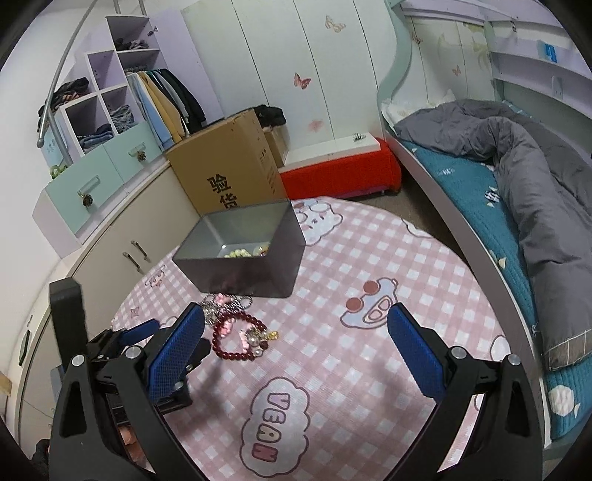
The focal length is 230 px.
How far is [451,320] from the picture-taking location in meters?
0.17

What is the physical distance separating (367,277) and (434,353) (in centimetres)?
17.3

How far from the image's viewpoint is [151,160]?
3.355ft

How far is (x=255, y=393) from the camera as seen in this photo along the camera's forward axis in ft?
0.57

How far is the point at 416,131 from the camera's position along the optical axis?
1055mm

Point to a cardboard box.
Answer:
(226, 167)

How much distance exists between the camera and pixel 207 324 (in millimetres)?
252

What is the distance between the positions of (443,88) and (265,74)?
4.392 feet

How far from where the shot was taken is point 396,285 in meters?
0.22

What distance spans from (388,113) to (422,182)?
64.4cm

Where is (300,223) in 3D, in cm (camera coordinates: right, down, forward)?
(0.8, -2.7, 34.0)

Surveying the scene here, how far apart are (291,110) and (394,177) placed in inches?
34.26

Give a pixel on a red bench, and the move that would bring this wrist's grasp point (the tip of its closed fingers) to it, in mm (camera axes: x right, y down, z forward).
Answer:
(340, 174), offset (290, -462, 1271)

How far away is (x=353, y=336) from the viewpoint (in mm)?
192

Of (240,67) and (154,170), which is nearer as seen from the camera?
(154,170)

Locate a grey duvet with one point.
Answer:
(518,155)

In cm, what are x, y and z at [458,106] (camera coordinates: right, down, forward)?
(102.7, -84.8, 96.6)

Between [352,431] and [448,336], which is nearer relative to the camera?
[352,431]

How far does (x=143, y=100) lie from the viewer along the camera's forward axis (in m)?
0.90

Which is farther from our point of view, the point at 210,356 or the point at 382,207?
the point at 382,207
